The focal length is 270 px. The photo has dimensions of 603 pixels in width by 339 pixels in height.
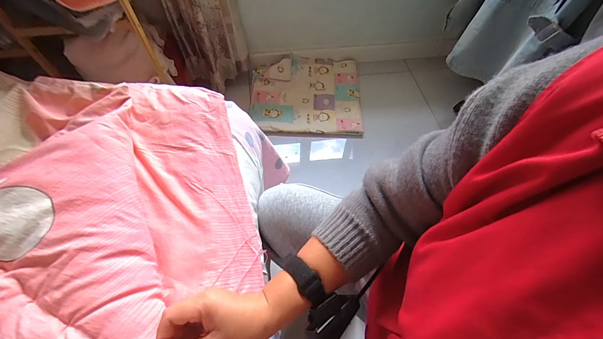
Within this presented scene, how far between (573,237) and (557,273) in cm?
2.2

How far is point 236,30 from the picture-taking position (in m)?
1.111

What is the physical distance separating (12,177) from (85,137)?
0.086 metres

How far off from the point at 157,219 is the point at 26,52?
0.772m

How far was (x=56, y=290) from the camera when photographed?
0.886ft

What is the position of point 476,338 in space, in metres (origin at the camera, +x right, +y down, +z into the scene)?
(0.115, 0.111, 0.177)

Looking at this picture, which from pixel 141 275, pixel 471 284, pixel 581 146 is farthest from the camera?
pixel 141 275

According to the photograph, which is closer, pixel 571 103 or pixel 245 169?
pixel 571 103

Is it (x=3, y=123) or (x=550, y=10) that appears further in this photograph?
(x=550, y=10)

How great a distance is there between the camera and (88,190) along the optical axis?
0.326 meters

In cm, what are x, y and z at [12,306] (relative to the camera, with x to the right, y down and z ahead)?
(-28.7, 13.6, 26.7)

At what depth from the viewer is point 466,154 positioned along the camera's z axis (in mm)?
230

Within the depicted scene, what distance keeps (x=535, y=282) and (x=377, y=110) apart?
1148mm

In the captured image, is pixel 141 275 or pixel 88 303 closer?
pixel 88 303

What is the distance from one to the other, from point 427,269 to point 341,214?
0.415 feet

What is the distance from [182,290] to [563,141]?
1.328 ft

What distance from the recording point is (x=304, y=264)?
0.322m

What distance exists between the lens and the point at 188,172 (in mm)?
426

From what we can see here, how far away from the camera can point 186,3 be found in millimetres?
928

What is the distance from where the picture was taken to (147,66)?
33.22 inches

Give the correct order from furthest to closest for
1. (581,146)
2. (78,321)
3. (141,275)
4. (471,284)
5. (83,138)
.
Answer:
(83,138)
(141,275)
(78,321)
(471,284)
(581,146)

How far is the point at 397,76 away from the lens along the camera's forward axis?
4.326 ft

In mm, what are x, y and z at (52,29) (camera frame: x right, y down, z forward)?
(-644, -362, 697)
